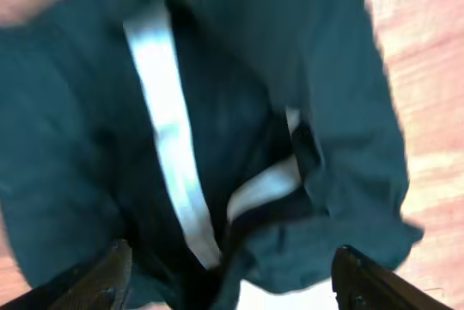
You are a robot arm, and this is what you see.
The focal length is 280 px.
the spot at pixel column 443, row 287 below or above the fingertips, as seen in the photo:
Below
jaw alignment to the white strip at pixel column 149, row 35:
Left: 6.5 cm, up: 6.1 cm
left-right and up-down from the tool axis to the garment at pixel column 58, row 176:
Left: 14.9 cm, down: 4.7 cm
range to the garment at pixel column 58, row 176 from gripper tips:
20.4 cm
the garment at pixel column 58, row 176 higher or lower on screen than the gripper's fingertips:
Higher
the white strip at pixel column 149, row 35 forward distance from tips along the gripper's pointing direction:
16.1 cm
